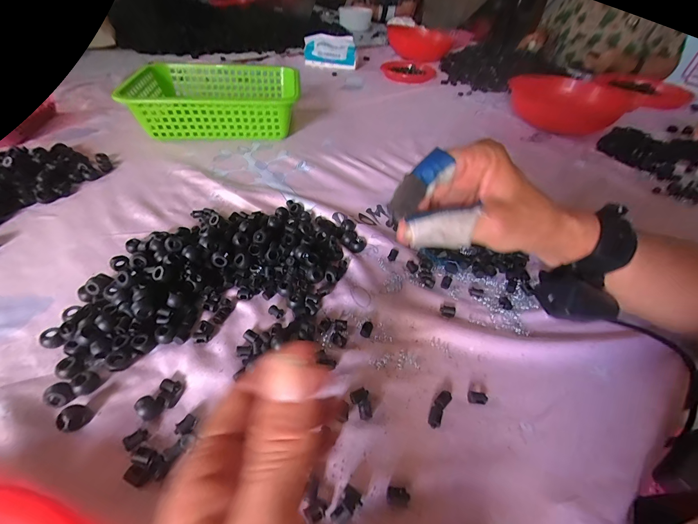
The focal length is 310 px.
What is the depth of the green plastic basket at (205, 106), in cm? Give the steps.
Opposite edges: (111, 95), (300, 95)
Real span ~ 37.1 cm
Apparent span = 300 - 111 = 189 px
Depth = focal length * real span / apparent span = 310 * 37.1 / 189 = 60.9 cm
